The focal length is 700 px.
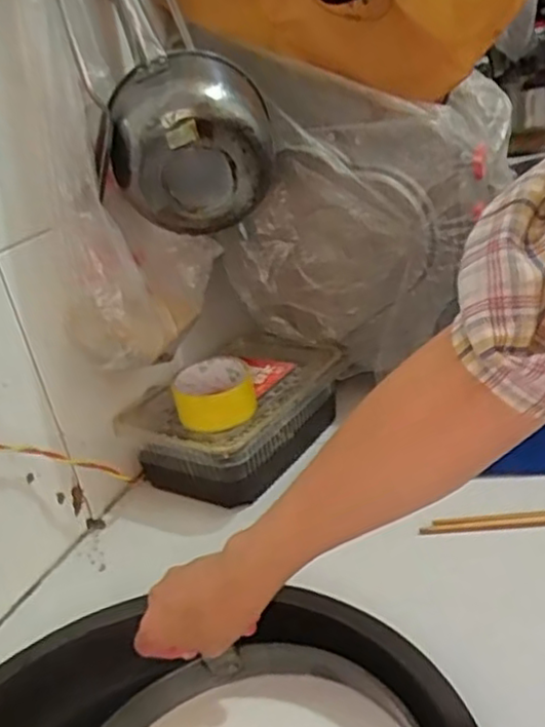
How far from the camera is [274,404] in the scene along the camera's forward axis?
0.762 meters

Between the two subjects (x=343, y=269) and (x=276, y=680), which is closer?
(x=276, y=680)

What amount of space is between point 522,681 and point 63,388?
0.510m

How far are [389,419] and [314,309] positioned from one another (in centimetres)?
44.9

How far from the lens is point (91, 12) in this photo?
2.435 ft

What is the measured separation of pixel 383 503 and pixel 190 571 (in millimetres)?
163

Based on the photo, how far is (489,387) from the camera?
36.6 centimetres

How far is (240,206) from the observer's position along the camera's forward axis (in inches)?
27.78

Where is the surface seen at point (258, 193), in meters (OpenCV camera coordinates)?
(-0.013, -0.168, 0.706)

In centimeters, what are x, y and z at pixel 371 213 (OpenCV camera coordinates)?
(11.0, -16.5, 77.1)

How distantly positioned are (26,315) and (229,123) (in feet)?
0.846

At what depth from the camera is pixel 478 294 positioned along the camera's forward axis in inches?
12.14

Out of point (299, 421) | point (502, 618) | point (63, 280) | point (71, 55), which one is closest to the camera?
point (502, 618)

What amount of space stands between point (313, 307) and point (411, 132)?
0.222 meters

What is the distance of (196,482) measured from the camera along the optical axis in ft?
2.456

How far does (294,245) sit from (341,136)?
132mm

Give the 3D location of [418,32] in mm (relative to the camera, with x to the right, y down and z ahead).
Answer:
(168, -377, 805)

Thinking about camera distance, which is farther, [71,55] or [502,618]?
[71,55]

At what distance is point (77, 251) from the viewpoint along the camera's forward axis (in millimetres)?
664

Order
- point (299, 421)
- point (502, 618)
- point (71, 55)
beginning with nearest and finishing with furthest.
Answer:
1. point (502, 618)
2. point (71, 55)
3. point (299, 421)

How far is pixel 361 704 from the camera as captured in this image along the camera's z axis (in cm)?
52.7

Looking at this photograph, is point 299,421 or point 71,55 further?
point 299,421

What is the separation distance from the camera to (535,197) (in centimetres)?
31.0
